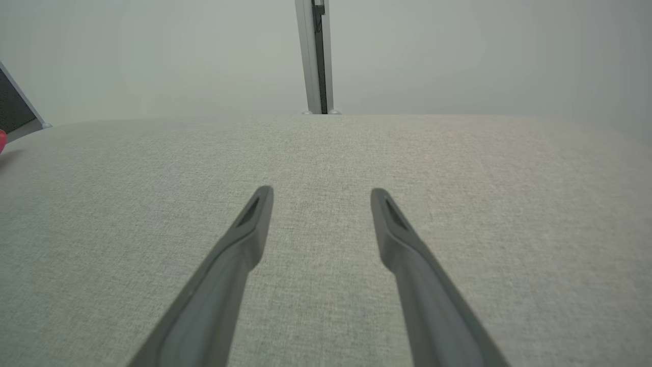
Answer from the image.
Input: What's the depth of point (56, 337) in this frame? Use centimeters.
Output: 14.4 cm.
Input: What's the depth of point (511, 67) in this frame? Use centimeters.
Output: 55.0 cm.
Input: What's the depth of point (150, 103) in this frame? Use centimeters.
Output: 74.3 cm.
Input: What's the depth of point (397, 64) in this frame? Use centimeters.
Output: 59.2 cm.
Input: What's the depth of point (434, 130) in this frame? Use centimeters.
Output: 31.6 cm.
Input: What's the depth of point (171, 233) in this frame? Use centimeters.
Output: 20.1 cm.
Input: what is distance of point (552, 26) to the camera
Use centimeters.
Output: 49.0 cm.
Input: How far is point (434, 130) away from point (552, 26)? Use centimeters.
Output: 45.5 cm.
